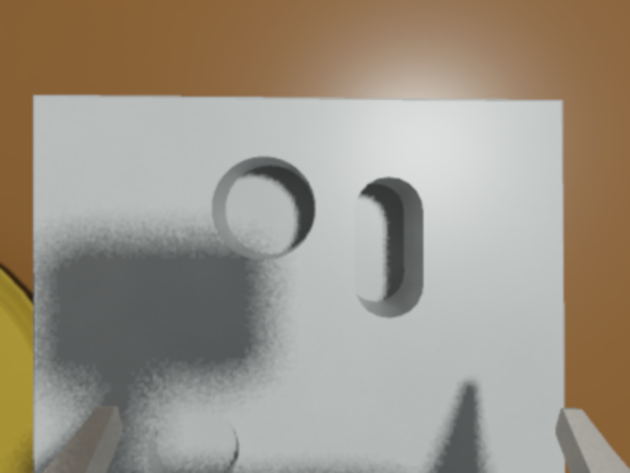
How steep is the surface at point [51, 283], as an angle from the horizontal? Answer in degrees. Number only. 0
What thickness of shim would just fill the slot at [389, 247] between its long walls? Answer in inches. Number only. 0.6
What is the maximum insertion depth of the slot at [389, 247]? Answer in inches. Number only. 1.0
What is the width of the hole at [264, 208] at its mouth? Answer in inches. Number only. 0.9
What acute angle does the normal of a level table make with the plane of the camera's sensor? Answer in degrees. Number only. 88
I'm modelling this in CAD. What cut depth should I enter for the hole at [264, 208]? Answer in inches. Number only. 0.9
